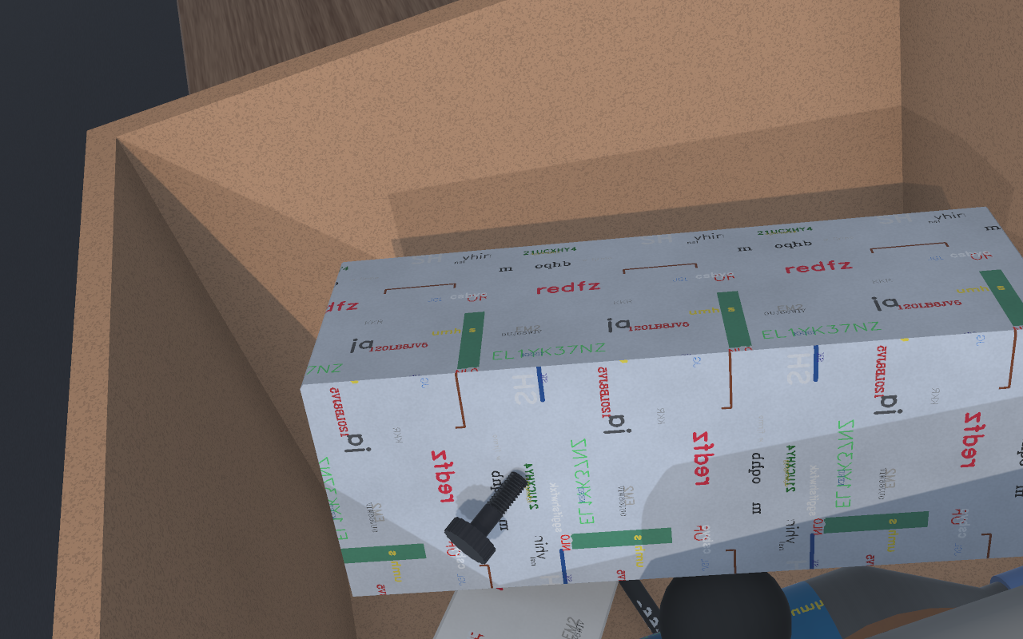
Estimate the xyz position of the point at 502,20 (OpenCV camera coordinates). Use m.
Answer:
(-0.003, -0.102, 0.399)

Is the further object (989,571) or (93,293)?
(989,571)

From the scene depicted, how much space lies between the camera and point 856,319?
0.313 m

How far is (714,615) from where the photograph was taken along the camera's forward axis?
0.340m

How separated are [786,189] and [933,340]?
0.186m

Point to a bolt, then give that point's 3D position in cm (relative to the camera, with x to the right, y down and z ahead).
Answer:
[485,521], at (-0.7, 5.5, 31.9)

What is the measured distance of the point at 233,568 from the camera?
1.170 feet

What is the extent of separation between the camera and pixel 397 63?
0.401 metres

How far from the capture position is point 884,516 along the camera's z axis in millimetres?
332

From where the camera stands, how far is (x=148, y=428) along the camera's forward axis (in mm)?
324

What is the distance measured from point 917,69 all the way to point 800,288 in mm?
154

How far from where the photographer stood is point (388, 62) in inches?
15.74

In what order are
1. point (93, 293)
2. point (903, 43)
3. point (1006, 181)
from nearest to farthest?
point (93, 293) → point (1006, 181) → point (903, 43)

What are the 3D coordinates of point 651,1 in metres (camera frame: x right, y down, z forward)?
(0.049, -0.110, 0.408)

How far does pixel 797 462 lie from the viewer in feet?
1.061

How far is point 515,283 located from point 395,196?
102 mm

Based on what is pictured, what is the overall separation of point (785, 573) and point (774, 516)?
14.1 centimetres

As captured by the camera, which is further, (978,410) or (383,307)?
(383,307)
